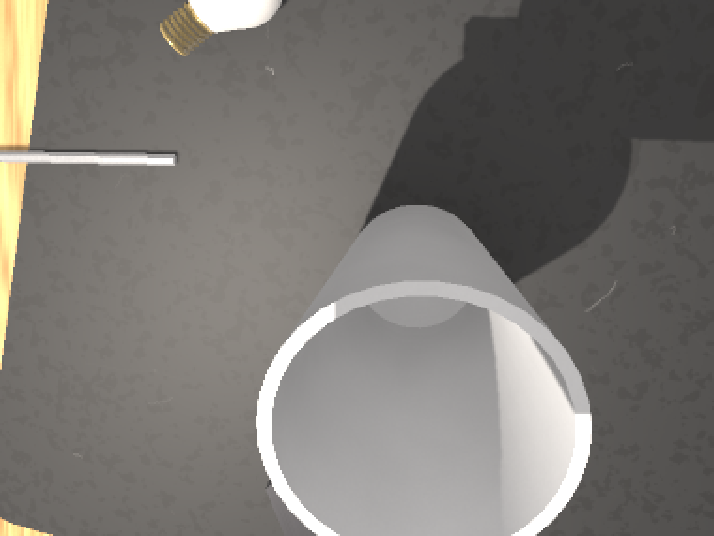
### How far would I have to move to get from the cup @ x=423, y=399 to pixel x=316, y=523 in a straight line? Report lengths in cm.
5.9

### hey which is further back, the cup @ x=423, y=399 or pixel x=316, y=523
cup @ x=423, y=399

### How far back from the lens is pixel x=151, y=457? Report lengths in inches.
10.0

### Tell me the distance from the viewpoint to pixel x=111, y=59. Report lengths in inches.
7.9

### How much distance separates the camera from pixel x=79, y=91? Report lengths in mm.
206

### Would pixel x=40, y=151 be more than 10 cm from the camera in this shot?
Yes.

